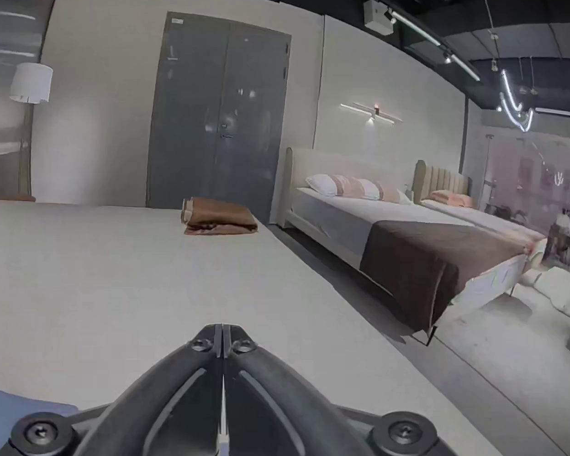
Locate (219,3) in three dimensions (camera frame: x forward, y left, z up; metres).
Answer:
(2.108, 0.577, 2.503)

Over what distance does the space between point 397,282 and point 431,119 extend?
364.5 centimetres

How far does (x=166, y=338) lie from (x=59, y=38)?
127.34 inches

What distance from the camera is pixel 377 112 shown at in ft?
10.829

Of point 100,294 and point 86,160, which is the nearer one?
point 100,294

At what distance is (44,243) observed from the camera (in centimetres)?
52.7

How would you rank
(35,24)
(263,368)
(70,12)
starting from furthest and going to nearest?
1. (70,12)
2. (35,24)
3. (263,368)

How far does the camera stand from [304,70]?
9.022 feet

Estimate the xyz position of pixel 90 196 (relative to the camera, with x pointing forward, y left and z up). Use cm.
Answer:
(217.0, 201.0, 32.4)

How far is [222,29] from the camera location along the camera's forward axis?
2.229 metres

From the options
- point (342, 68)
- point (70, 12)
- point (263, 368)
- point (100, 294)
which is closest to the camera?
point (263, 368)

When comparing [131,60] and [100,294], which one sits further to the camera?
[131,60]

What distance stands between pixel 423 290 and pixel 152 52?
3.064 metres

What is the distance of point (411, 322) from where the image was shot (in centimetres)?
135.3

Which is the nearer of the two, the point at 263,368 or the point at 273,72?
the point at 263,368

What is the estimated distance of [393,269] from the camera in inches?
59.77

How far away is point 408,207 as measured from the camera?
279.9 centimetres

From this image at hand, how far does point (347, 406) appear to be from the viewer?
316 mm

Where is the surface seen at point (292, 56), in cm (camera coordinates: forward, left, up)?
(264.4, -18.4, 199.5)

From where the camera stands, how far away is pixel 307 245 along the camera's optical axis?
259.9cm

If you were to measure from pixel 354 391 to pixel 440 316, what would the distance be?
45.39 inches

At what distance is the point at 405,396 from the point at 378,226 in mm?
1435

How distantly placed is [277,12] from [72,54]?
7.862ft
